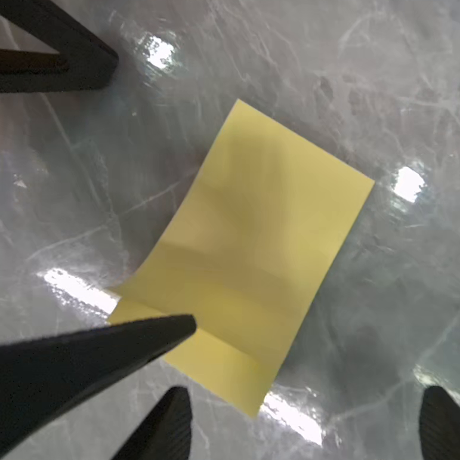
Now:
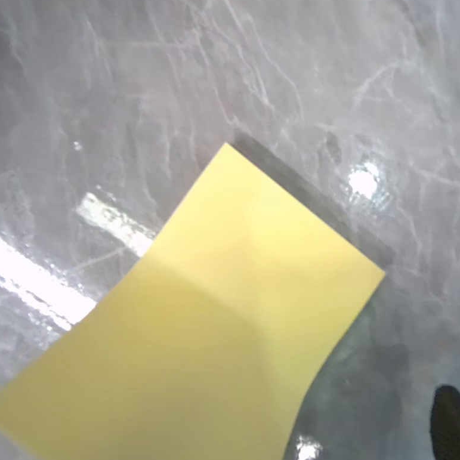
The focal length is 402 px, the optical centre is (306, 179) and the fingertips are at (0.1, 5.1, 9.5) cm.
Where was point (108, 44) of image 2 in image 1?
[150, 35]
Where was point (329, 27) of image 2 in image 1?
out of view
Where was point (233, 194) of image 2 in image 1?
[250, 131]
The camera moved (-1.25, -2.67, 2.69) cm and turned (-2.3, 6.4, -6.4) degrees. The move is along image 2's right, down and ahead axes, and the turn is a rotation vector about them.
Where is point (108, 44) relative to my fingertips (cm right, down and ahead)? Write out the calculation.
In image 1: (150, 35)
Lens distortion: small, but non-square pixels can throw off triangulation
Depth by eye ≈ 10.6 cm
Right of the camera ≈ -5.2 cm
Down from the camera ≈ -3.3 cm
From the fingertips = (right, down, depth) - fingertips = (-5.2, -3.3, 10.6) - (0.1, 5.1, 9.5) = (-5.3, -8.4, 1.1) cm
Between the fingers? no
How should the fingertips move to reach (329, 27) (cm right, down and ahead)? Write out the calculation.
In image 1: out of view, so can't triangulate
Depth by eye ≈ 11.0 cm
Right of the camera ≈ 0.6 cm
Down from the camera ≈ -3.9 cm
From the fingertips = (right, down, depth) - fingertips = (0.6, -3.9, 11.0) - (0.1, 5.1, 9.5) = (0.5, -9.0, 1.5) cm
Between the fingers? no
